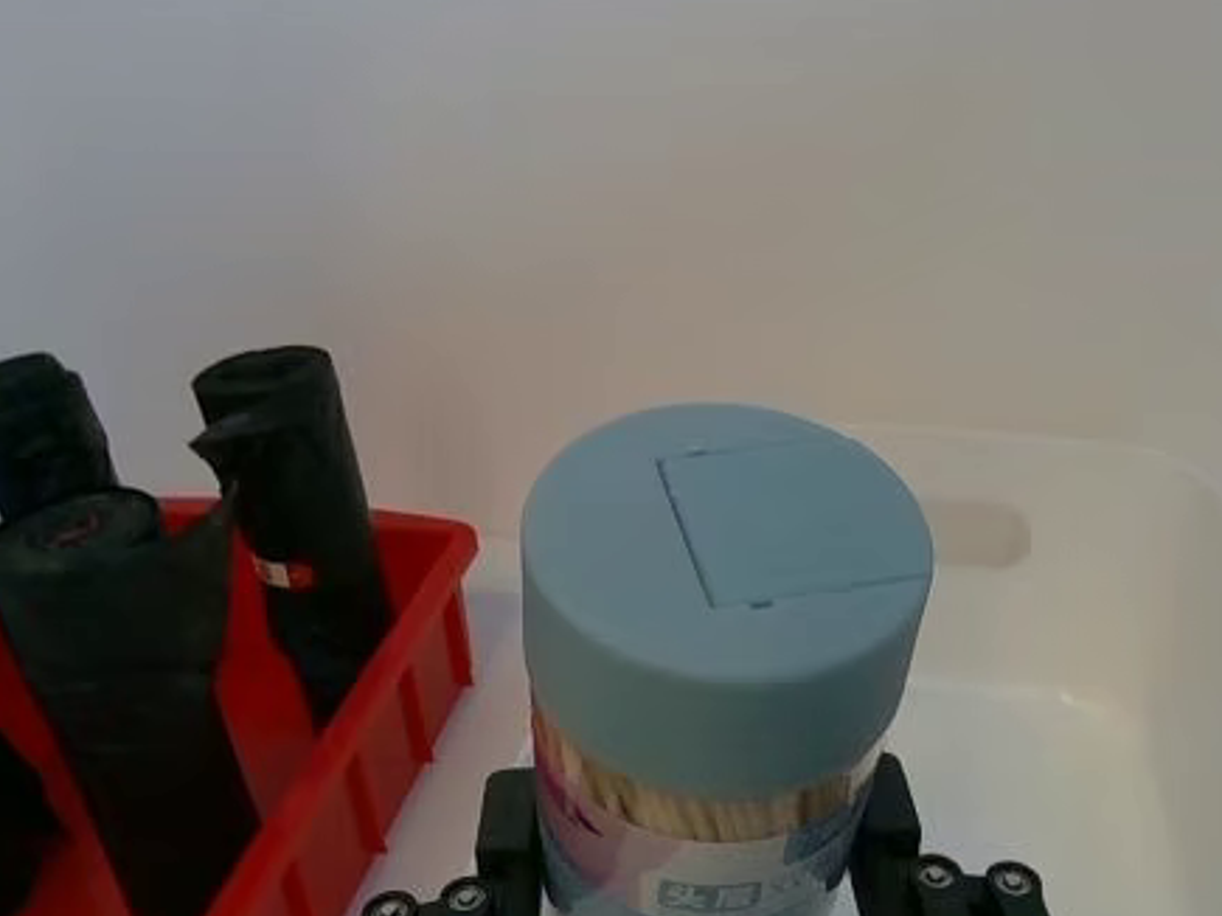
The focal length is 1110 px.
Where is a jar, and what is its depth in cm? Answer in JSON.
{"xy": [726, 692], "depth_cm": 10.8}
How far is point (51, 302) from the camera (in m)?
0.574
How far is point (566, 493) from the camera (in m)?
0.126
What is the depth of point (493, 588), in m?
0.549
